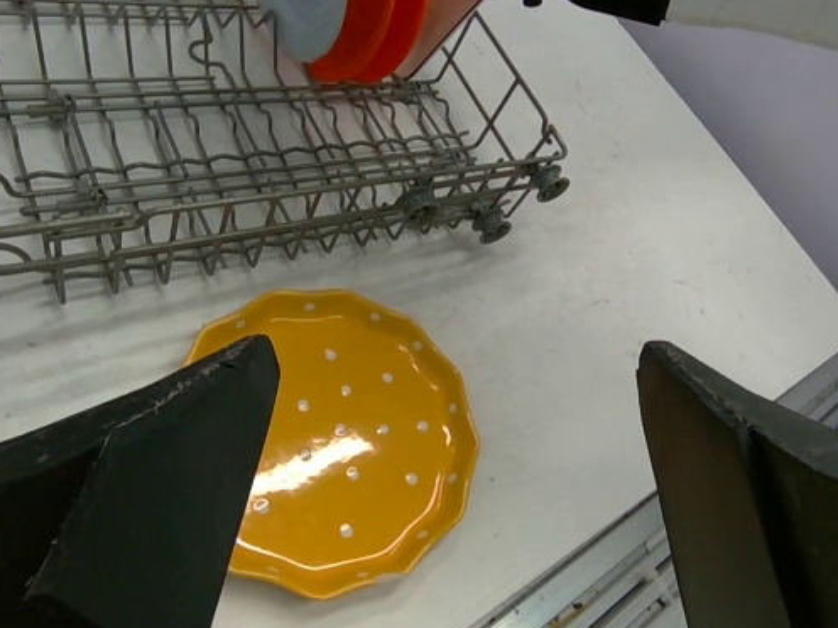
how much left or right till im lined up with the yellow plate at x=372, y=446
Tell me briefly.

Looks like 2.5 inches left.

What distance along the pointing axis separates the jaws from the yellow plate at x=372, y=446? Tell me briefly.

Looks like 4.1 inches.

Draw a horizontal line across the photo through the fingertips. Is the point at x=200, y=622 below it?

Yes.

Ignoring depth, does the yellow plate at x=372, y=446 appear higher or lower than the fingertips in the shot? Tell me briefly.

The yellow plate at x=372, y=446 is lower in the shot.

